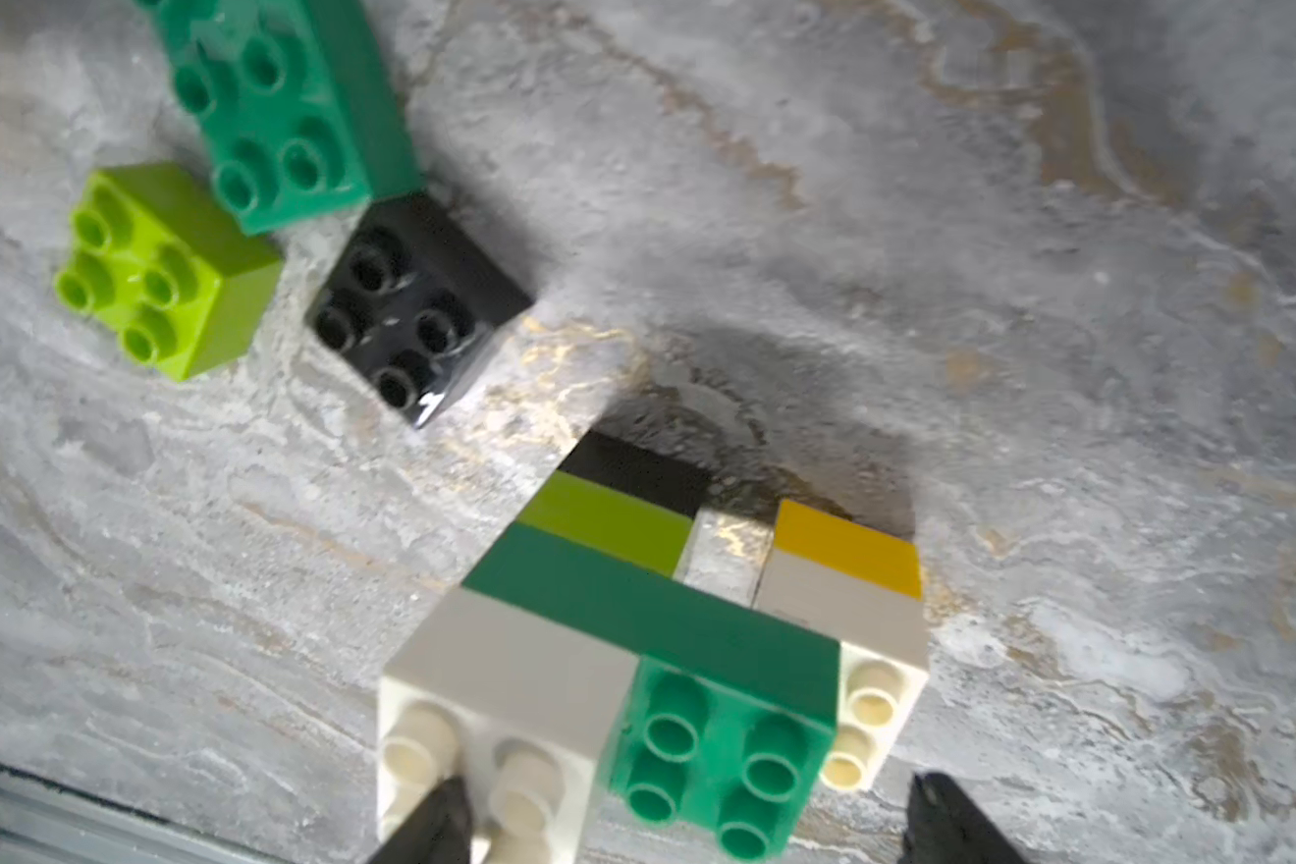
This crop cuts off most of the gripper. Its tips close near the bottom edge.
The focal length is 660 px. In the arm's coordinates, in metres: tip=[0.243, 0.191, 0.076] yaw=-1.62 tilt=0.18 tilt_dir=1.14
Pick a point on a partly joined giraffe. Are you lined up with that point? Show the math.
Partly joined giraffe: pixel (653, 617)
Spot straight below the gripper: (714, 753)
Error right in the picture ≈ -0.012 m
Error up in the picture ≈ 0.016 m
Picture right, in the arm's axes = (cos(yaw), sin(yaw)) = (cos(-1.62), sin(-1.62)) = (-0.049, -0.999)
Picture up, in the arm's axes = (-sin(yaw), cos(yaw)) = (0.999, -0.049)
Move = error right × picture right + error up × picture up = -0.012 × (-0.049, -0.999) + 0.016 × (0.999, -0.049) = (0.017, 0.011) m
Goal = tip + move = (0.243, 0.191) + (0.017, 0.011) = (0.260, 0.202) m
Distance to move = √(0.017² + 0.011²) = 0.02025 m
Lined up (within 0.02 m)? 0.02025 ≥ 0.02, so no
